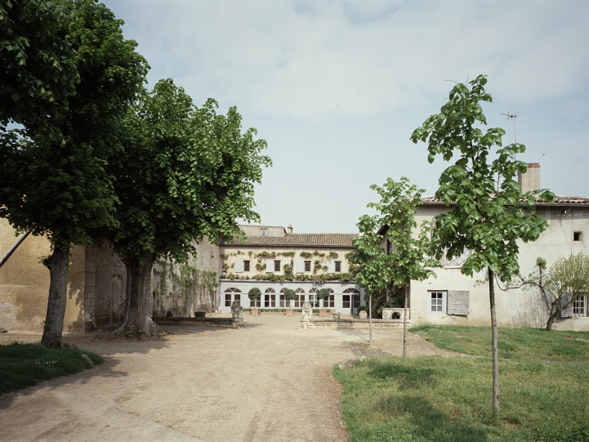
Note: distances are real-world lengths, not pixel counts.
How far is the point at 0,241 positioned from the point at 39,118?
14649 mm

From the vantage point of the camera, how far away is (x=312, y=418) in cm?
702

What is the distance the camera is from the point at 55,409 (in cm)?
702

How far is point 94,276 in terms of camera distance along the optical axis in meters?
19.5

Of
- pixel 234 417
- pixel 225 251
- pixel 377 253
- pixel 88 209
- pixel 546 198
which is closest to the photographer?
pixel 546 198

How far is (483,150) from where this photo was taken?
6411 mm

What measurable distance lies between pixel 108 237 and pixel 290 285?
2420 centimetres

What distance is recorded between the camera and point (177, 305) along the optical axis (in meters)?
29.0

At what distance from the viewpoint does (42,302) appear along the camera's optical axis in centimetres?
1853

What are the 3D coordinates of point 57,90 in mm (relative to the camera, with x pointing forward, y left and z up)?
(7550, 4148, 2288)

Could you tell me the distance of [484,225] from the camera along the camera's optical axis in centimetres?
593

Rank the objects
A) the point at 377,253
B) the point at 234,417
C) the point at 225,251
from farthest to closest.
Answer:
the point at 225,251
the point at 377,253
the point at 234,417

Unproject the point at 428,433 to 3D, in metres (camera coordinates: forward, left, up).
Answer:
(5.74, -1.78, -2.82)

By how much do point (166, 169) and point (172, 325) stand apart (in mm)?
11027

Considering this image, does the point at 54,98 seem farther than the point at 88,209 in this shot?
No

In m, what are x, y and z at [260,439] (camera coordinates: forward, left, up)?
(5.98, 0.48, -3.02)

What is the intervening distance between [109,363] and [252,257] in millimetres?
28065

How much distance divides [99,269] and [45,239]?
269 cm

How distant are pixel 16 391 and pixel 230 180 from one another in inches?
457

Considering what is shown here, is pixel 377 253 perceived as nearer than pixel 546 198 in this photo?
No

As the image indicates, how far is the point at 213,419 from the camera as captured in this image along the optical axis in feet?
22.5

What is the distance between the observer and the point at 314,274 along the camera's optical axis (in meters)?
38.8

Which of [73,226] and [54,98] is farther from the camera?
[73,226]
